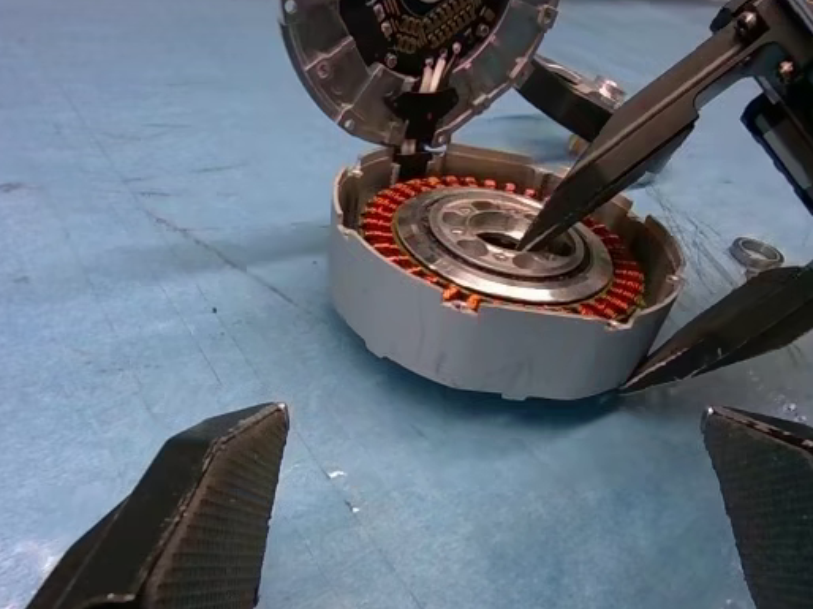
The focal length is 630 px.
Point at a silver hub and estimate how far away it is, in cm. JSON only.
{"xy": [462, 231], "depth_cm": 16.2}
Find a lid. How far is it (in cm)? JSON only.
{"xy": [399, 60], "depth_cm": 16.8}
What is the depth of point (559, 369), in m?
0.14
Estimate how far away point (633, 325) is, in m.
0.14
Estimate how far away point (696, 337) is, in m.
0.16
